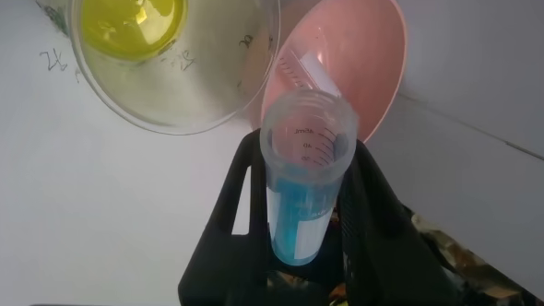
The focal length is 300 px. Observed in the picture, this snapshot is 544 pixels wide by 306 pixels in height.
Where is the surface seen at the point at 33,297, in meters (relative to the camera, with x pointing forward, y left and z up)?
(0.247, 0.197, -0.119)

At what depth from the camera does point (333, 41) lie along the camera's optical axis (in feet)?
0.875

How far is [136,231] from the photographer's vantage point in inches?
10.89

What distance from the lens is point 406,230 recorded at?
0.259 ft

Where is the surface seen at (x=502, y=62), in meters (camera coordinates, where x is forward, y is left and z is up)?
(0.264, -0.208, 0.082)

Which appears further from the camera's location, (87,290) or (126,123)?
(87,290)

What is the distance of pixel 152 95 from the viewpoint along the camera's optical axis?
221 mm

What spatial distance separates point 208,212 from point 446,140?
0.336 meters

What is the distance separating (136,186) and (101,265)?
0.288ft

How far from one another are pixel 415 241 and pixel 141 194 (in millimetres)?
236

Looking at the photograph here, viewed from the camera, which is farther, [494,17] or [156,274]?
[156,274]

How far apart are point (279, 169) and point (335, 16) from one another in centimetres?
18.8

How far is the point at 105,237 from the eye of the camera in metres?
0.260

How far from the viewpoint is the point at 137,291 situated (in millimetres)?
318

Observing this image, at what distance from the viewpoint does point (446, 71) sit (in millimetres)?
323

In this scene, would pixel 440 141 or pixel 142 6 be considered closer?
pixel 142 6

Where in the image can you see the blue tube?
[302, 188]

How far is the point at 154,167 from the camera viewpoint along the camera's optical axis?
253 millimetres
